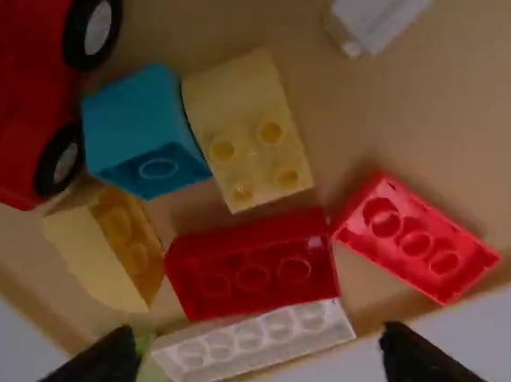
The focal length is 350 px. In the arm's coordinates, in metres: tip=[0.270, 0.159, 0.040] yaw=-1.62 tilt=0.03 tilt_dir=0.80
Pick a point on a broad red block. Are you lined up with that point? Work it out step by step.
Broad red block: pixel (272, 262)
Spot straight below the gripper: (263, 259)
Gap right in the image ≈ 0.003 m
Gap up in the image ≈ -0.002 m
Image right, in the arm's axes = (cos(yaw), sin(yaw)) = (cos(-1.62), sin(-1.62)) = (-0.049, -0.999)
Image up, in the arm's axes = (-sin(yaw), cos(yaw)) = (0.999, -0.049)
Move = gap right · image right + gap up · image up = 0.003 · (-0.049, -0.999) + (-0.002) · (0.999, -0.049) = (-0.002, -0.003) m
Target = tip + move = (0.270, 0.159) + (-0.002, -0.003) = (0.268, 0.156) m
Length of the move = √((-0.002)² + (-0.003)²) = 0.004 m
Lined up (within 0.02 m)? 0.004 < 0.02, so yes
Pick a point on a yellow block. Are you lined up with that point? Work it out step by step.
Yellow block: pixel (99, 228)
Spot straight below the gripper: (263, 259)
Gap right in the image ≈ -0.056 m
Gap up in the image ≈ 0.017 m
Image right, in the arm's axes = (cos(yaw), sin(yaw)) = (cos(-1.62), sin(-1.62)) = (-0.049, -0.999)
Image up, in the arm's axes = (-sin(yaw), cos(yaw)) = (0.999, -0.049)
Move = gap right · image right + gap up · image up = -0.056 · (-0.049, -0.999) + 0.017 · (0.999, -0.049) = (0.020, 0.055) m
Target = tip + move = (0.270, 0.159) + (0.020, 0.055) = (0.290, 0.214) m
Length of the move = √(0.020² + 0.055²) = 0.059 m
Lined up (within 0.02 m)? 0.059 ≥ 0.02, so no
